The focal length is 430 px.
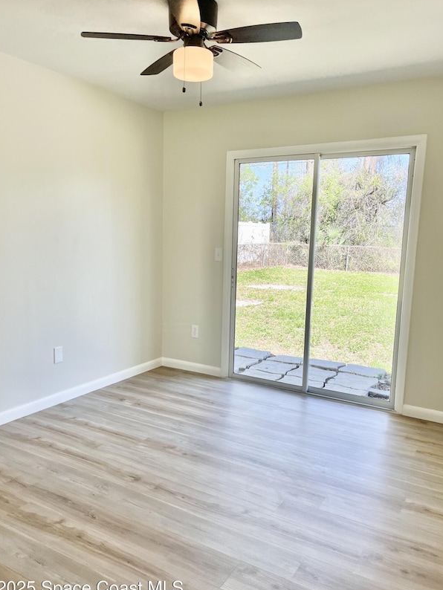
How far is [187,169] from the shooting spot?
417cm

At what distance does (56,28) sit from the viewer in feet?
8.00

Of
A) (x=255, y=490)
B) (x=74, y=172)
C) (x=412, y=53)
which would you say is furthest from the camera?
(x=74, y=172)

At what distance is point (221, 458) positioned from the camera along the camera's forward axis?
2.57 meters

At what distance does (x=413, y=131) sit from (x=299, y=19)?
1.35m

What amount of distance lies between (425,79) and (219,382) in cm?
291

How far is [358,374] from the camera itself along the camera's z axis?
357 cm

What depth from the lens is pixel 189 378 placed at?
13.4 ft

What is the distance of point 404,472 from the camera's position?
2.47 m

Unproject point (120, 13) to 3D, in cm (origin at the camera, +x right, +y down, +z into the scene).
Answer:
(-53, -147, 225)

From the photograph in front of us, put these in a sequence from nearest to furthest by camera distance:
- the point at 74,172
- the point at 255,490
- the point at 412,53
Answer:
the point at 255,490 → the point at 412,53 → the point at 74,172

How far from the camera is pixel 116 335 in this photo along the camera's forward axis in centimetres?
389

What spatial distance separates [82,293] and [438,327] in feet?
9.10

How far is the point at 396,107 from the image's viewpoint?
126 inches

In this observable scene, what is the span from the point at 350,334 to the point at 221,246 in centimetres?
141

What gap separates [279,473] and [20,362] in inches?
77.5

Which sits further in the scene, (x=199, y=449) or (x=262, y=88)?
(x=262, y=88)

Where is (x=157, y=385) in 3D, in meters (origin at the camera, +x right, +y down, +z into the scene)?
(-0.58, 0.82, 3.86)

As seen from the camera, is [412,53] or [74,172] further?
[74,172]

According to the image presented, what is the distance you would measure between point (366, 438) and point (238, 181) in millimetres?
2410

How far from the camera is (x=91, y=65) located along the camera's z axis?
299 cm

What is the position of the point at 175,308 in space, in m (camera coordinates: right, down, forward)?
(-0.48, 0.13, 4.38)

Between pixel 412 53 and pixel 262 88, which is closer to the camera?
pixel 412 53
